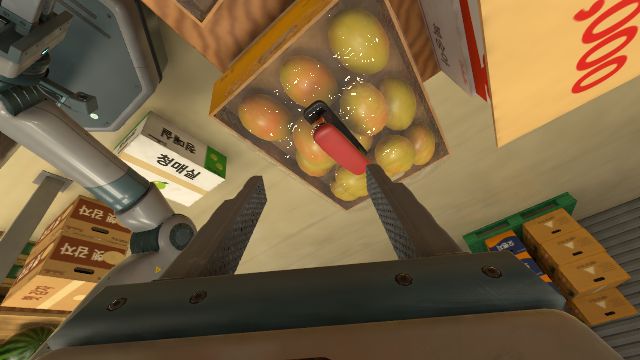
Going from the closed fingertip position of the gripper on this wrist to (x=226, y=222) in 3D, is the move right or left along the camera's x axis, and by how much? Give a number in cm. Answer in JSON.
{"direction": "left", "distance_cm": 4.7}

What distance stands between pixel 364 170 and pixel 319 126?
13.0 cm

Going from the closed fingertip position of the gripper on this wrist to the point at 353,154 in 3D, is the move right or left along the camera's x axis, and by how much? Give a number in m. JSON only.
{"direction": "right", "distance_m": 0.053}

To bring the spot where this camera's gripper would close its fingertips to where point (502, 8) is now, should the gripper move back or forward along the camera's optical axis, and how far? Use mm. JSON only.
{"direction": "forward", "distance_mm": 43}

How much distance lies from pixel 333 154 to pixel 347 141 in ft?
0.088

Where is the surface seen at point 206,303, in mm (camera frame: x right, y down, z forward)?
(-31, 34, 68)

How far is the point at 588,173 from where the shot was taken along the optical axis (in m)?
2.336

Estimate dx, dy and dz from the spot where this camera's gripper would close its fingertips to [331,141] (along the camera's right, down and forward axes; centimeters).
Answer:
(1.9, -5.4, 12.3)

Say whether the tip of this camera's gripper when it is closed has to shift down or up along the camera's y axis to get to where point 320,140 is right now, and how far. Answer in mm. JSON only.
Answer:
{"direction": "up", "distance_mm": 55}

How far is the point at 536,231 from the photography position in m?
2.568

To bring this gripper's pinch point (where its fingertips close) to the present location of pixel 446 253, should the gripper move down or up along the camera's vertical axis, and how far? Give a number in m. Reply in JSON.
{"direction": "down", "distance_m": 0.024}

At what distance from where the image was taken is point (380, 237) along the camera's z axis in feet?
8.245

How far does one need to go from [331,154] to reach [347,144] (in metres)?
0.027

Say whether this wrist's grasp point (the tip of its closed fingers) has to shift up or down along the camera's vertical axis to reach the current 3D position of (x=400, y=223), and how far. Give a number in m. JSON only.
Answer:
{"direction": "down", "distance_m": 0.018}

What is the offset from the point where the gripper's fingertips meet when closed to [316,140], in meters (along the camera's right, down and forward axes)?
(-0.001, -0.055, 0.120)

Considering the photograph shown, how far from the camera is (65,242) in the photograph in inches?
47.24

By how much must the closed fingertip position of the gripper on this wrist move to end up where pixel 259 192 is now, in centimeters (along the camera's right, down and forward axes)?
(-4.3, 0.7, -1.6)

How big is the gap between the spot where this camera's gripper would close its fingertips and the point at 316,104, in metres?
0.173

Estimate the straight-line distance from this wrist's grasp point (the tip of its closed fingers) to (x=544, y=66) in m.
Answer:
0.344

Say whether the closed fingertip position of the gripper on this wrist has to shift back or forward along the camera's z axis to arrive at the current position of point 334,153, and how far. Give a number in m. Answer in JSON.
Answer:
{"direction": "forward", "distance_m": 0.142}
